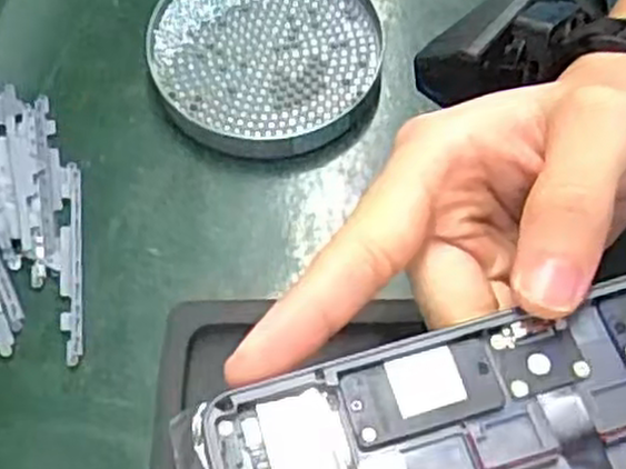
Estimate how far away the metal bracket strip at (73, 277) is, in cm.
37.2
